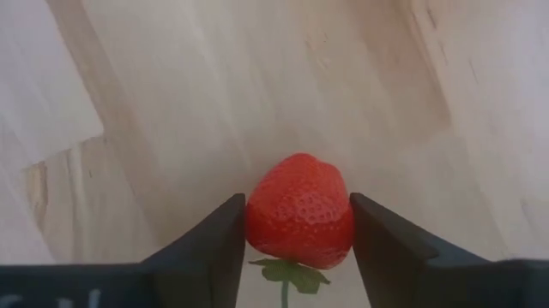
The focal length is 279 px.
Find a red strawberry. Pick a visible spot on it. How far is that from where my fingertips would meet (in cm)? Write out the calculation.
Where the fingertips would meet: pixel (299, 202), depth ≈ 10.9 cm
Red strawberry: pixel (299, 205), depth ≈ 9.0 cm
Forward = object depth − fingertip depth = 9.0 − 10.9 = -1.9 cm
Right of the fingertips ≈ -0.2 cm
Down from the fingertips ≈ -0.2 cm
Total distance = √(forward² + right² + down²) = √((-1.9)² + (-0.2)² + (-0.2)²) = 1.9 cm
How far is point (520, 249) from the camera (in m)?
0.124
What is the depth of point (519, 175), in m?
0.122
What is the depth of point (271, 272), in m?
0.102
